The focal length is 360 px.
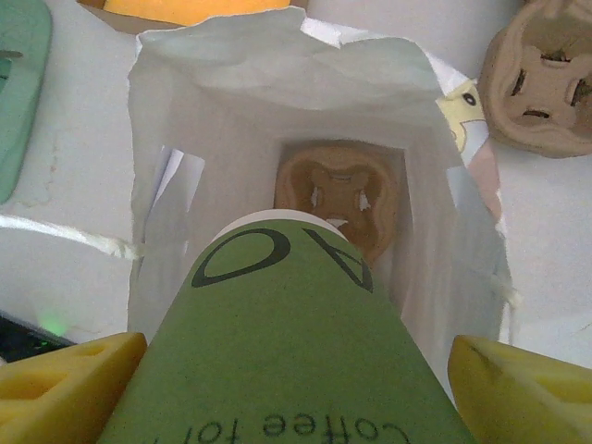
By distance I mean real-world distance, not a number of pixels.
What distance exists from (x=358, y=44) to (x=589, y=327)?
381mm

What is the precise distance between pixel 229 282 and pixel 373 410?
1.68 inches

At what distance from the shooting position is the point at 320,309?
0.074 m

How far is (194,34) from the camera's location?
0.119 meters

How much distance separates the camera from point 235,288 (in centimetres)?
8.2

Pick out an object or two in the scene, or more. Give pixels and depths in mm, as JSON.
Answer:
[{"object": "bag", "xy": [277, 83], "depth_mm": 150}]

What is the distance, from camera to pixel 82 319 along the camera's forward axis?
43.4 cm

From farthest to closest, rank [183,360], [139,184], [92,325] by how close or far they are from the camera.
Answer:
[92,325] > [139,184] > [183,360]

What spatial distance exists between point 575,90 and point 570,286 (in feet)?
0.584

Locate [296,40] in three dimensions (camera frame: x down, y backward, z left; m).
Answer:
(-0.061, -0.120, -0.001)

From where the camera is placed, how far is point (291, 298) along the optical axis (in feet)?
0.253

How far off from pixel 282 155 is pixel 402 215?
0.399ft

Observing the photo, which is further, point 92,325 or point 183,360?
point 92,325

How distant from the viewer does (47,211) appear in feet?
1.411

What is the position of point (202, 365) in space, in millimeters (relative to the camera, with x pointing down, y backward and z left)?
(25, -62, 16)

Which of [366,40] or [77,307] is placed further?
[77,307]

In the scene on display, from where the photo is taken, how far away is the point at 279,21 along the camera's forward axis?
0.113 m

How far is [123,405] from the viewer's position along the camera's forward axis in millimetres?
64
